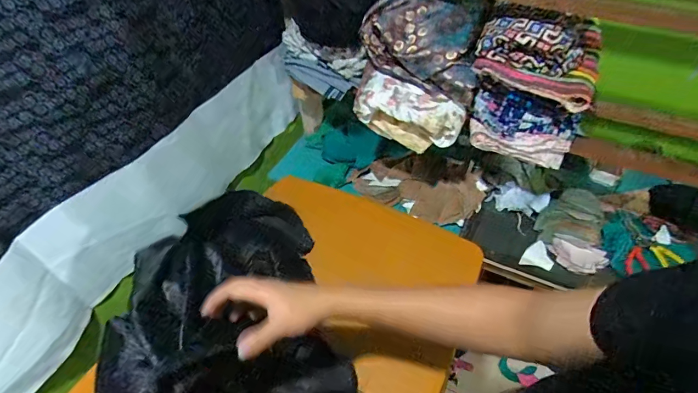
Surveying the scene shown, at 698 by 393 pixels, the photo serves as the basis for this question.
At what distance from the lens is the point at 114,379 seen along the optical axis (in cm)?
52.3

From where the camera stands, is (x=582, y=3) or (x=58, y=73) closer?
(x=58, y=73)

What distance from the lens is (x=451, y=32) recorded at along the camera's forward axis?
697 mm

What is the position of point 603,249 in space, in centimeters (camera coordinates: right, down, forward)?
(54.0, 11.2, 82.8)

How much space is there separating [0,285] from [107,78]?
366 mm

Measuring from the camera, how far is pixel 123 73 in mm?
677

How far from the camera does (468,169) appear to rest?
971mm

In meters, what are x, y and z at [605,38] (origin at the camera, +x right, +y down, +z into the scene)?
(0.476, -0.293, 0.731)

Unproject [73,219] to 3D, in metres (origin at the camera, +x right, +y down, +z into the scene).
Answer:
(-0.482, 0.040, 0.716)

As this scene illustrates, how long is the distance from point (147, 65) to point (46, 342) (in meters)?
0.51

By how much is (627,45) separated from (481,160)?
0.40 meters

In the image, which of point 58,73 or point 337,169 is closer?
point 58,73

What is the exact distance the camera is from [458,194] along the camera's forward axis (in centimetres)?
95.0

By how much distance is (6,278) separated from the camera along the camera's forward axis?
2.137ft

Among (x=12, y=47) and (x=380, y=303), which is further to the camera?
(x=12, y=47)

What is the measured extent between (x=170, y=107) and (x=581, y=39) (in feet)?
2.52

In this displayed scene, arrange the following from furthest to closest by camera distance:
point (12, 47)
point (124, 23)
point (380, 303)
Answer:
point (124, 23) → point (12, 47) → point (380, 303)

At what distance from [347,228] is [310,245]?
0.08 meters

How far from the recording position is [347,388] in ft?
1.83

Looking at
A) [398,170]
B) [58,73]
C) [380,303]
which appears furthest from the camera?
[398,170]

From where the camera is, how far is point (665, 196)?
3.157ft

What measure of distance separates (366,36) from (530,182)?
57.3 cm

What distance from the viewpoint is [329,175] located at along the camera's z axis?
3.492 feet
